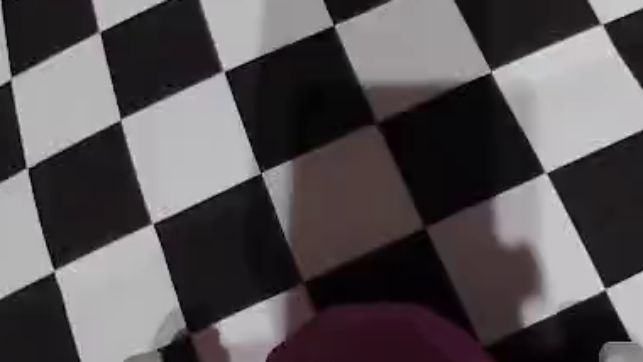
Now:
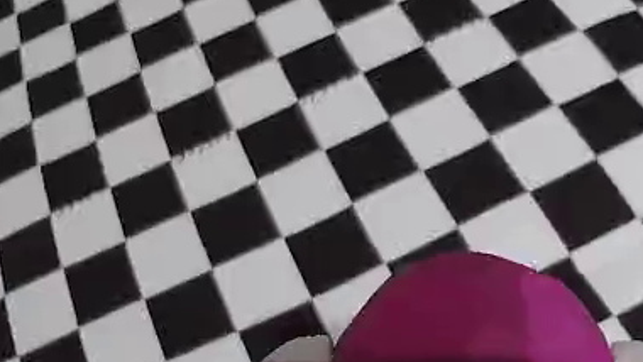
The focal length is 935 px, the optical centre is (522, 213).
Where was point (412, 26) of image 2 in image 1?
out of view
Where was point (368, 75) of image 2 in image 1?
out of view
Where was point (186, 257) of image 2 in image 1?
out of view
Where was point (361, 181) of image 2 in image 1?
out of view
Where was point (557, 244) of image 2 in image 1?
out of view
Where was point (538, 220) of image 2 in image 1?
out of view
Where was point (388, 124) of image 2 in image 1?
out of view
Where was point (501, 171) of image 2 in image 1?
out of view
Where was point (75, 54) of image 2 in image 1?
out of view
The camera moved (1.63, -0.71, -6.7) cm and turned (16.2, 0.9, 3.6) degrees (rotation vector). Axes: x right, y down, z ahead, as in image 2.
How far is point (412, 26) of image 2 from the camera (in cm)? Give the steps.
Match in image 1: out of view, so can't triangulate
Depth by eye: about 27.2 cm
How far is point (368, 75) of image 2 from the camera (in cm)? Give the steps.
Match in image 1: out of view, so can't triangulate
Depth by eye: about 26.2 cm
